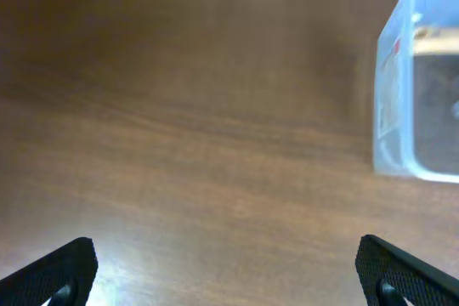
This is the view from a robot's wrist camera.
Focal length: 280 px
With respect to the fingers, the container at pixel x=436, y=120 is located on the right.
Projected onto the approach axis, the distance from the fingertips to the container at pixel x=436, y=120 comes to 8.3 inches.
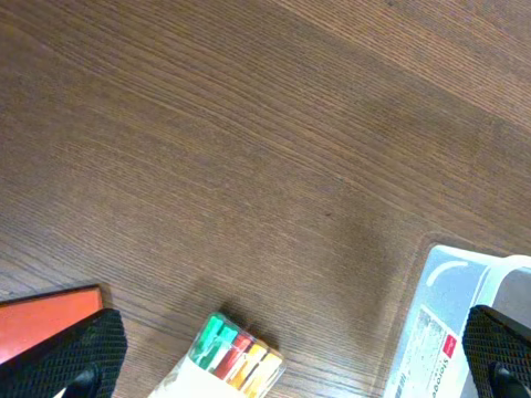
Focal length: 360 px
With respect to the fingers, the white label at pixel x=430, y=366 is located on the right.
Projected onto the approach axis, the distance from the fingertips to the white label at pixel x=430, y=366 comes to 3.5 inches.
